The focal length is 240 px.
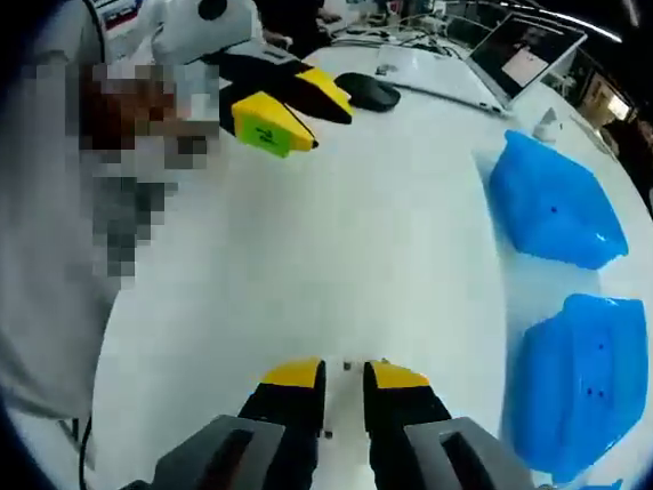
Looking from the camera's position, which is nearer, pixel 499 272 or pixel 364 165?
pixel 499 272

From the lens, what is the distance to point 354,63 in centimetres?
38.2

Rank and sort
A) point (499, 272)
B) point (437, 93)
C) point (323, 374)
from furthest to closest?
point (437, 93), point (499, 272), point (323, 374)

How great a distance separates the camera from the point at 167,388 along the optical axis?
116 millimetres

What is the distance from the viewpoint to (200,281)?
157mm

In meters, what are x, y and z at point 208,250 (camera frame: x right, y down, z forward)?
(-0.092, 0.004, 0.171)

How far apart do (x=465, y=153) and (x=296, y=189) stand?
19.2cm

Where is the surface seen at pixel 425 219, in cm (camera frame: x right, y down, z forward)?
(7.8, -2.0, 17.8)

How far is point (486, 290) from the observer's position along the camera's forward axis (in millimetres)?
144

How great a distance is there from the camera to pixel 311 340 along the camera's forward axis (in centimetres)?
13.5

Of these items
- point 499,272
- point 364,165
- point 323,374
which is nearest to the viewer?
point 323,374

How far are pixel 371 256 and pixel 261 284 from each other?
0.08m

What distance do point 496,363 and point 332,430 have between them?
113mm

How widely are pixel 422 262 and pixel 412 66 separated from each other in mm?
443

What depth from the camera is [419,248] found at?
0.17m

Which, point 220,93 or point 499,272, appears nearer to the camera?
point 220,93

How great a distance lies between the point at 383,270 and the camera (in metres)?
0.16

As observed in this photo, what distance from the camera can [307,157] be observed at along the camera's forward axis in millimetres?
221

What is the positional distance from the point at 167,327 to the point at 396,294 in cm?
16.4

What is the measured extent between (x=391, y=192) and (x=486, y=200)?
97 mm

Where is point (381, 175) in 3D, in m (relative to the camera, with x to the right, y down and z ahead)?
(0.049, -0.062, 0.205)

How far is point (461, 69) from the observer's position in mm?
393

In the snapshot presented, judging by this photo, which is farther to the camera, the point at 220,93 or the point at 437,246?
the point at 437,246
